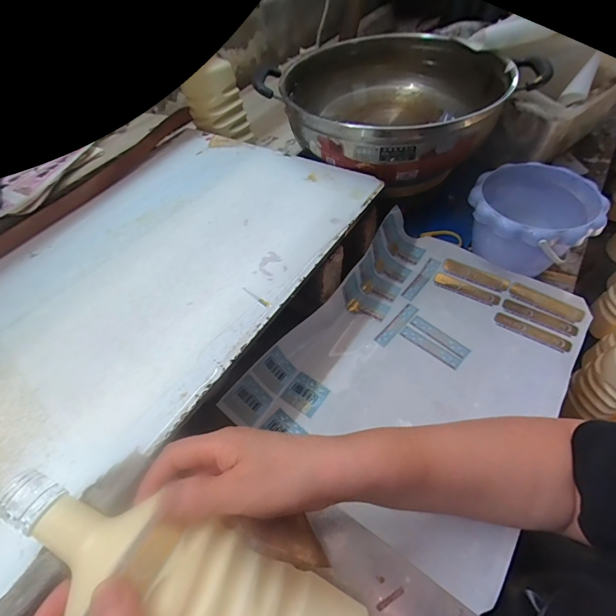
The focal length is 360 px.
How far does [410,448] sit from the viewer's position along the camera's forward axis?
0.257 meters

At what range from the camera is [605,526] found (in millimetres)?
246

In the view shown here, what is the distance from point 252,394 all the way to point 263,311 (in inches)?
4.94

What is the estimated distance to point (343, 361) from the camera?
47.2 cm

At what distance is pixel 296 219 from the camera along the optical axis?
1.461 feet

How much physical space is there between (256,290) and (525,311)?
36.8 centimetres

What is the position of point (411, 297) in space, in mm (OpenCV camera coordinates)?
(150, -15, 517)

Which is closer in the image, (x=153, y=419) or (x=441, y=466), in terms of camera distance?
(x=441, y=466)

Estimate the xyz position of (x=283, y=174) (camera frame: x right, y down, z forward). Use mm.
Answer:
(-35, -190, 503)

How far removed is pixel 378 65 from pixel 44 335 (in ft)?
2.133

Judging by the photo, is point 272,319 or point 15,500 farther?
point 272,319

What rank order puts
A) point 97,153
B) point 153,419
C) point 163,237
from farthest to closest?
point 97,153 > point 163,237 > point 153,419

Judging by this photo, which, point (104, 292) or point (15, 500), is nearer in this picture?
point (15, 500)

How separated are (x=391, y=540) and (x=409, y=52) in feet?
2.262

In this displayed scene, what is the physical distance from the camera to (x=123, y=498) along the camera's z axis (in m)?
0.249

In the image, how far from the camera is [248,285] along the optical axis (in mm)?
386

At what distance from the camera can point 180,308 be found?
0.382 meters

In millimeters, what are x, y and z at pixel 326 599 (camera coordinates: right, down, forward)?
(12, 193, 235)

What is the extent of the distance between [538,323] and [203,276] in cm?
43.6

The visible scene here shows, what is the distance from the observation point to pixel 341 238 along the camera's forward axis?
0.420 metres

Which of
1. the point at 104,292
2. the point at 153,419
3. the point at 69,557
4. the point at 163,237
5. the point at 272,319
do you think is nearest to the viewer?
the point at 69,557

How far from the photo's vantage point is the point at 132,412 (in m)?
0.316

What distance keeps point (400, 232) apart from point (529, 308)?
213 millimetres
